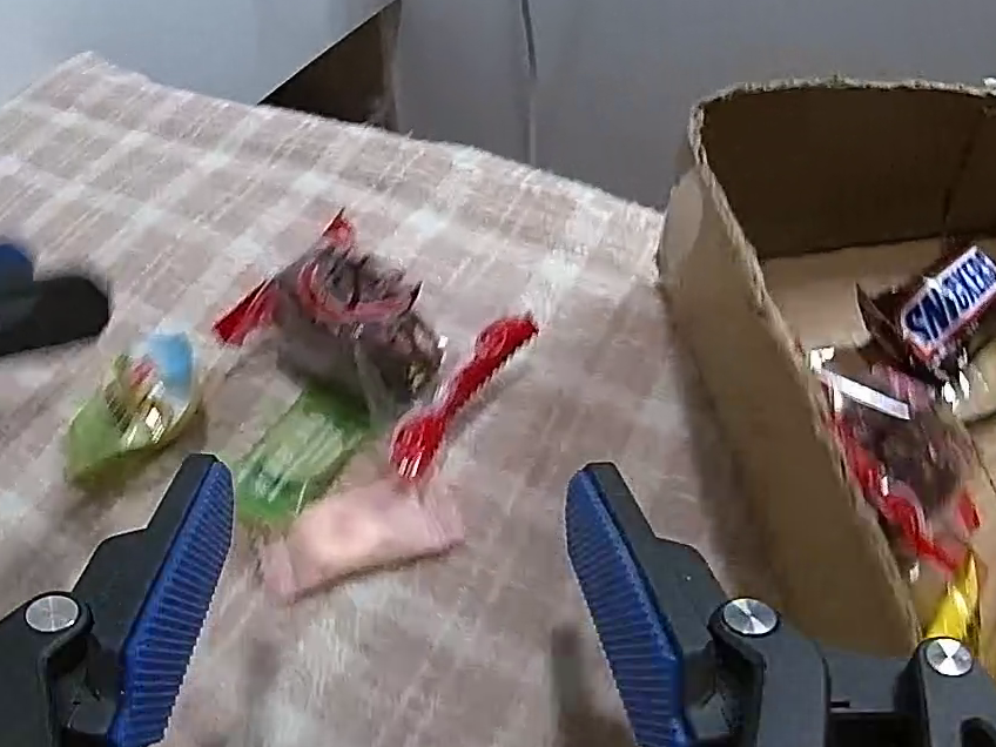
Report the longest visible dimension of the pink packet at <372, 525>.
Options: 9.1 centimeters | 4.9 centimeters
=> 4.9 centimeters
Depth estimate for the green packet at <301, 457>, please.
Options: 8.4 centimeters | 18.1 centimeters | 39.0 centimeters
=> 18.1 centimeters
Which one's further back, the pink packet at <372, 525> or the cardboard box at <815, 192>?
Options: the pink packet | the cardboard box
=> the cardboard box
